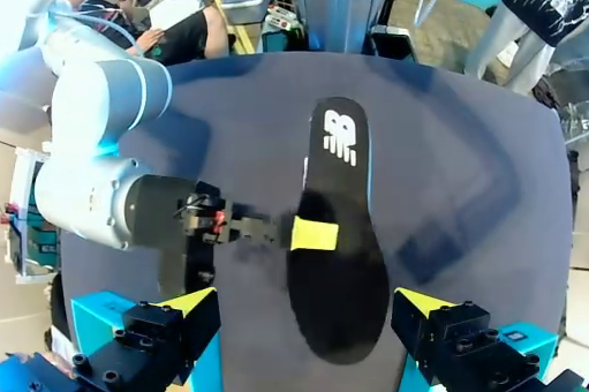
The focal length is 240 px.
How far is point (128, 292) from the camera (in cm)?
46.9
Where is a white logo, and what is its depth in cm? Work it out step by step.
Location: (340, 126)
Endpoints: (324, 138), (355, 138)
Size in pixels = 355 − 324 = 31 px
Physical size ≈ 3.0 cm
Depth = focal length × physical size / size in pixels = 240 × 3.0 / 31 = 23.2 cm
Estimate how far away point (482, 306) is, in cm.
41.3
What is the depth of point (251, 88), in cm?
51.0
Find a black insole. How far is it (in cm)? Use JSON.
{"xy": [338, 287], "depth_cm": 19.8}
